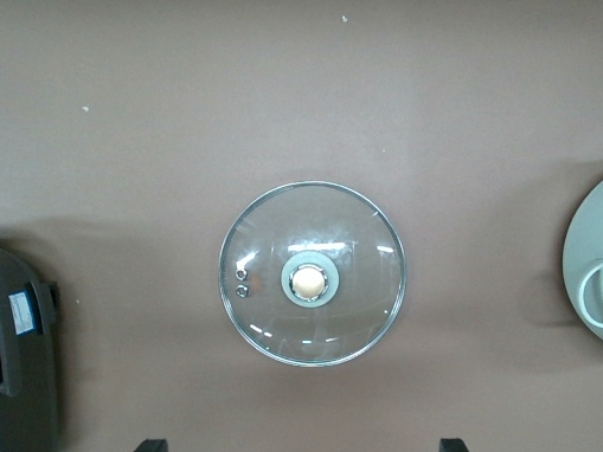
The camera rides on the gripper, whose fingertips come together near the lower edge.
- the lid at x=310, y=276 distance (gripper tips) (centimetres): 38
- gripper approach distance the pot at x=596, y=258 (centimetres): 33
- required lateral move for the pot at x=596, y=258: right
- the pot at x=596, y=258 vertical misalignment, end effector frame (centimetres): 5 up
